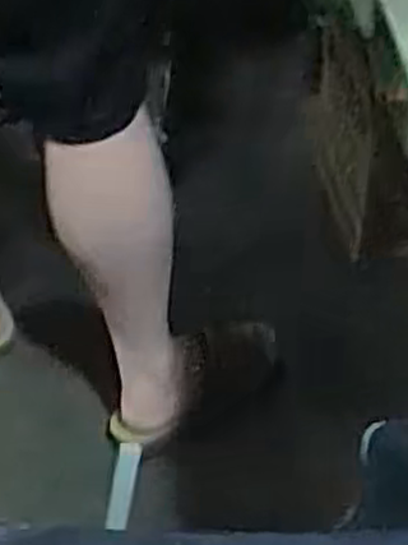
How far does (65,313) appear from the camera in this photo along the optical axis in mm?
1249

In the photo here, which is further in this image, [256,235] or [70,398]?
[70,398]

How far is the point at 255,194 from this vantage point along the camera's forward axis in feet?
3.625

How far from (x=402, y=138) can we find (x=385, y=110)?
0.141ft

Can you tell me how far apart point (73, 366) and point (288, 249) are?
0.369 m

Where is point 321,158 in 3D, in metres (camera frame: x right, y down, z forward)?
(0.134, -0.127, 1.074)

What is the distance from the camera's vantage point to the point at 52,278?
1.219 m

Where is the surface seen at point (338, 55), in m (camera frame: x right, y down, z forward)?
(0.137, -0.219, 0.980)

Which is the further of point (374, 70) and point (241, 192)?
point (241, 192)

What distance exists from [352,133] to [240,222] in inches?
6.63

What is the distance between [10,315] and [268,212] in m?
0.392

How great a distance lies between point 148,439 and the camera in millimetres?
1186

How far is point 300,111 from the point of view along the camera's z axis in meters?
1.036

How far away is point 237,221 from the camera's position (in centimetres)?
111.5

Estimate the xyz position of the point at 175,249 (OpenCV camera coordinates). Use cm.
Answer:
(-3.4, -2.7, 112.5)

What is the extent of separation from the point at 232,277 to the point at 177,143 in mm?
171

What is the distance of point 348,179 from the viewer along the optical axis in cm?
107.1

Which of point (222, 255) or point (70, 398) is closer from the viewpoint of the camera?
point (222, 255)

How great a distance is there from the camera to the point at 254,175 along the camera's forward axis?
1.093 metres

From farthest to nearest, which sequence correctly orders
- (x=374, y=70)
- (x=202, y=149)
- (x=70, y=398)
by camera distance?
(x=70, y=398), (x=202, y=149), (x=374, y=70)

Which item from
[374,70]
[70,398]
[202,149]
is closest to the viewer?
[374,70]

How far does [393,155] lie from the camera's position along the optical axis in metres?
1.054

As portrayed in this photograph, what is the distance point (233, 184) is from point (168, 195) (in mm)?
78
